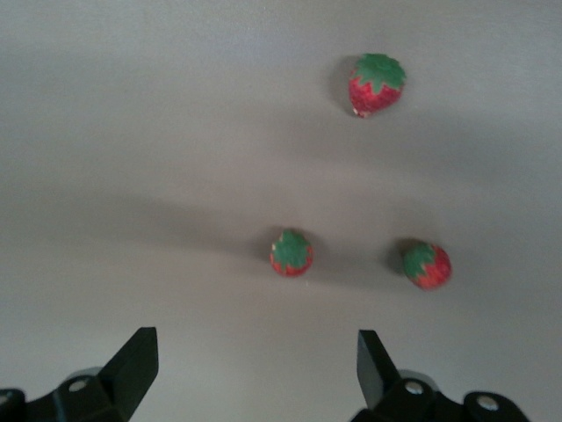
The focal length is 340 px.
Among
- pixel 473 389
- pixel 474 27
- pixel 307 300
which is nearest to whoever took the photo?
pixel 474 27

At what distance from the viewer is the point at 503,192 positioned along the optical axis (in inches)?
9.42

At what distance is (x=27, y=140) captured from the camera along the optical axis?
0.24 m

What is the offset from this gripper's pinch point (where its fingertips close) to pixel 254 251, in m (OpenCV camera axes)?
(-0.012, -0.029, 0.101)

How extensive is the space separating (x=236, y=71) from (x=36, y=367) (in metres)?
0.33

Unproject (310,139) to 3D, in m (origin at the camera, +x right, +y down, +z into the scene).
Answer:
(0.018, -0.049, 0.230)

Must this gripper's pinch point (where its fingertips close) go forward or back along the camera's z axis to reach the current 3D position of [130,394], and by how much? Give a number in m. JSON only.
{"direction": "back", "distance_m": 0.042}

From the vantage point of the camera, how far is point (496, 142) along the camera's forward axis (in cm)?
22.6

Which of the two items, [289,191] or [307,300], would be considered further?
[307,300]

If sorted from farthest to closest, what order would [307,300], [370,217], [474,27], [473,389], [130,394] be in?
1. [473,389]
2. [307,300]
3. [370,217]
4. [474,27]
5. [130,394]

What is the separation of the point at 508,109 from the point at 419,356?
211 mm

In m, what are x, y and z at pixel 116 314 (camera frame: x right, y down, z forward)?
(-0.145, 0.089, 0.293)

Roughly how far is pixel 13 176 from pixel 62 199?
0.122 ft

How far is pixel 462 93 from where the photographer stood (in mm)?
215

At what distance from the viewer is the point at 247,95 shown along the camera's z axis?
21.9 centimetres

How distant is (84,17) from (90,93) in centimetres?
4.4

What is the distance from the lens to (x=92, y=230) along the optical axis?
10.33 inches

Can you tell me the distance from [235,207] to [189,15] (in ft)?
0.41

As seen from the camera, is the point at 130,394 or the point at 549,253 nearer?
the point at 130,394

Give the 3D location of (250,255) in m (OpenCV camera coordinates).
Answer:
(-0.025, 0.034, 0.266)

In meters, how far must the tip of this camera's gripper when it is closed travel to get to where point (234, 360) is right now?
0.17

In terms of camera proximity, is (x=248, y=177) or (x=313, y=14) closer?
(x=313, y=14)

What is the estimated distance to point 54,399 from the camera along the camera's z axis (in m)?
0.10

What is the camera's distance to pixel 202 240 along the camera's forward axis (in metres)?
0.26

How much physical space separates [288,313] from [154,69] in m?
0.21

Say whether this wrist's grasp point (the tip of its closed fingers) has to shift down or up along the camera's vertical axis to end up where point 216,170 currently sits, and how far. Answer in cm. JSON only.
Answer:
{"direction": "up", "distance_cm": 8.9}

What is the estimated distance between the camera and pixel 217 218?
9.98 inches
